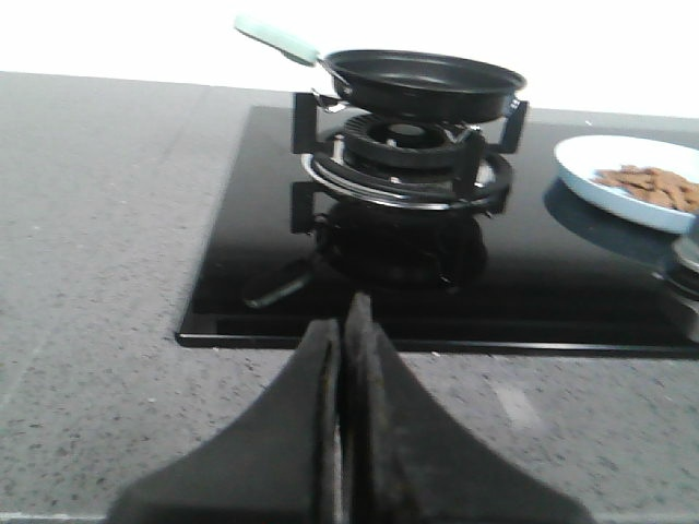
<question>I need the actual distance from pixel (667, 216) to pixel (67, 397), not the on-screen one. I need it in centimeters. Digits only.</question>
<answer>38.9</answer>
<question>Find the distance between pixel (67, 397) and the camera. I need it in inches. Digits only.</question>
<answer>8.9</answer>
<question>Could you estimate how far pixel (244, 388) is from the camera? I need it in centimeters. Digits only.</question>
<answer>23.7</answer>
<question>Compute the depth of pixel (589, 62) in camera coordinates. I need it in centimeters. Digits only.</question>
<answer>72.8</answer>
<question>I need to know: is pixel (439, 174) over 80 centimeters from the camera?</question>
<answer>No</answer>
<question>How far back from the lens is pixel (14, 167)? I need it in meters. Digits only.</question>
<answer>0.429</answer>
